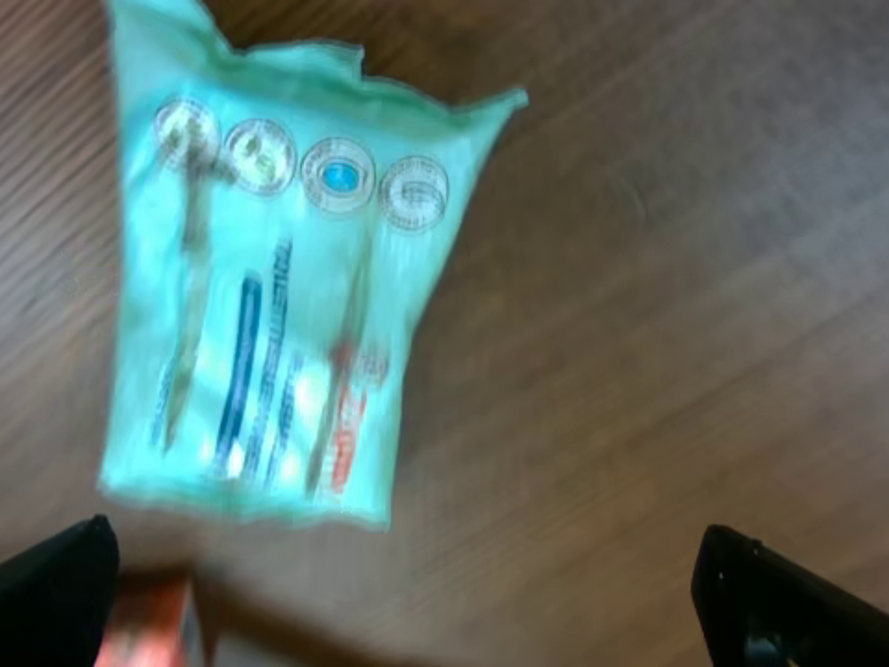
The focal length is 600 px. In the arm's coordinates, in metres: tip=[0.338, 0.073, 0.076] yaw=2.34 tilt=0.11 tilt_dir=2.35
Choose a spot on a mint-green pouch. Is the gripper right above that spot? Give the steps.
Mint-green pouch: pixel (302, 167)
Going straight down, the gripper lands at: (374, 331)
Error right in the picture ≈ -0.016 m
Error up in the picture ≈ 0.051 m
Picture right, in the arm's axes = (cos(yaw), sin(yaw)) = (cos(2.34), sin(2.34)) = (-0.696, 0.718)
Picture up, in the arm's axes = (-sin(yaw), cos(yaw)) = (-0.718, -0.696)
Move = error right * picture right + error up * picture up = -0.016 * (-0.696, 0.718) + 0.051 * (-0.718, -0.696) = (-0.025, -0.047) m
Target = tip + move = (0.338, 0.073) + (-0.025, -0.047) = (0.313, 0.026) m
Distance to move = sqrt((-0.025)^2 + (-0.047)^2) = 0.053 m
Lined up (within 0.02 m)? 0.053 >= 0.02, so no
